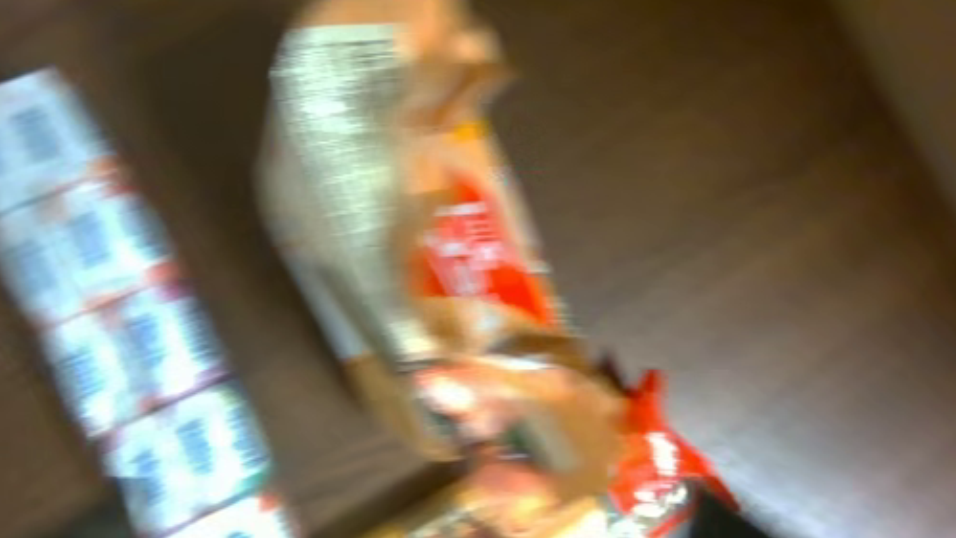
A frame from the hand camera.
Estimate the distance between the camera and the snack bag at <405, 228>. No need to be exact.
20 cm
